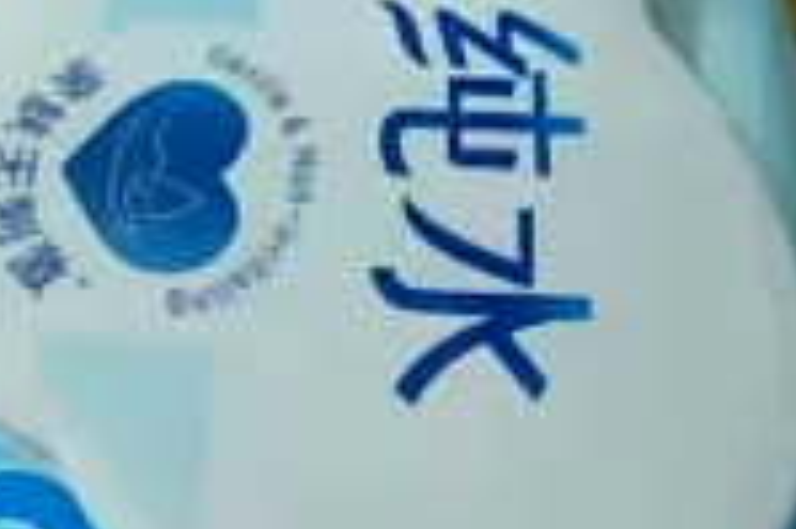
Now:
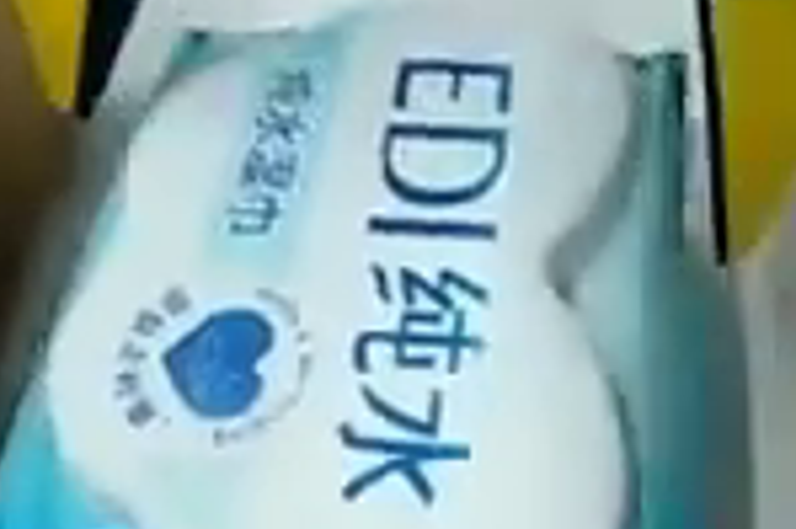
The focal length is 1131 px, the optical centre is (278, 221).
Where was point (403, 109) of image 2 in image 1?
moved
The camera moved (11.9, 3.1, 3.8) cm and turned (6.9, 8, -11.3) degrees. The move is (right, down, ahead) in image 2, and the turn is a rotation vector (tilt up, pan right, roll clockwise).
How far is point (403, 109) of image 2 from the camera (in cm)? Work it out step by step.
Match in image 1: it moved, so can't triangulate
Estimated depth ≈ 16.5 cm
